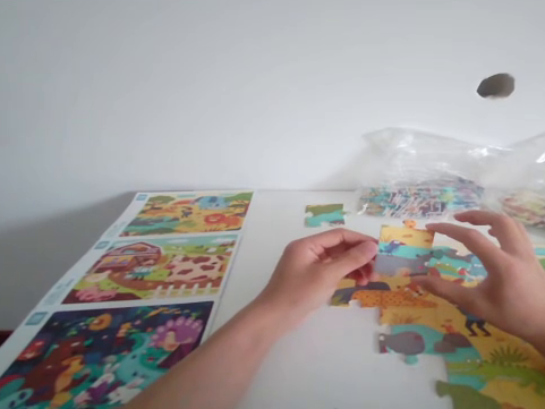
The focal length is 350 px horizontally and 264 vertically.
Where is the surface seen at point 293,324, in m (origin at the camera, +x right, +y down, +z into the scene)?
(0.019, 0.126, 0.296)

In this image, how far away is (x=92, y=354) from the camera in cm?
37.5

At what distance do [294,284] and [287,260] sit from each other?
0.028 meters

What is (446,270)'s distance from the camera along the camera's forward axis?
36.2 centimetres

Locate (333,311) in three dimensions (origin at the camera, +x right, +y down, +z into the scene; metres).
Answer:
(0.061, 0.139, 0.353)

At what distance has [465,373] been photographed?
0.273 m

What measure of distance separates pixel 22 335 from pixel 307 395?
0.278m

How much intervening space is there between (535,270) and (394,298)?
0.146m

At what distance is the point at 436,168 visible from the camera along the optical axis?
45.5 centimetres

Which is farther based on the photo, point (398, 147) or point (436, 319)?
point (398, 147)

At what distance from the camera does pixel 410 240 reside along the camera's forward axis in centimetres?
29.7

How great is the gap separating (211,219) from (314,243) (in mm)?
237

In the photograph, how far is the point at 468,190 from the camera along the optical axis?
17.17 inches

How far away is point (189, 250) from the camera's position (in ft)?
1.556

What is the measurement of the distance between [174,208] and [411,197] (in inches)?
13.37

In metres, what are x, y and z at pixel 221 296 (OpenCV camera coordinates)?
(-0.048, 0.124, 0.399)

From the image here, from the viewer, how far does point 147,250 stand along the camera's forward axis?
486 mm

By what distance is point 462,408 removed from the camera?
25.2 cm

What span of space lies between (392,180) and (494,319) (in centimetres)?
28.0
